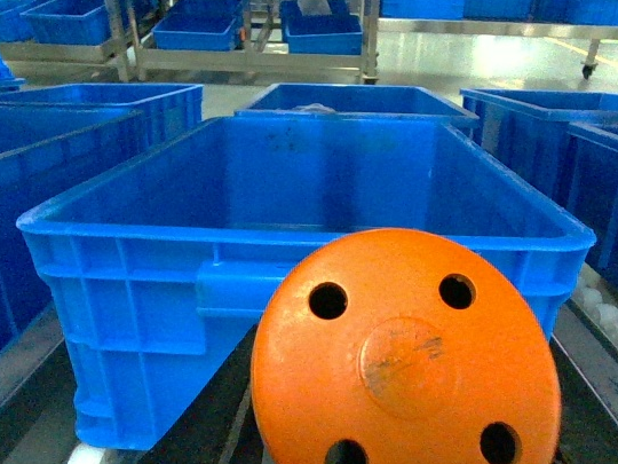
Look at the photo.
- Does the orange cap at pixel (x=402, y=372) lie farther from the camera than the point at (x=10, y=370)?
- no
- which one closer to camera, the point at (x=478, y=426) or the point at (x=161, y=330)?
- the point at (x=478, y=426)
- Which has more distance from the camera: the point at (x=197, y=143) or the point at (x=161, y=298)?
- the point at (x=197, y=143)
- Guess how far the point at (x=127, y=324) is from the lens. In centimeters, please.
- 26.8 cm
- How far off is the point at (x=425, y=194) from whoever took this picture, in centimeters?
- 64.1 cm
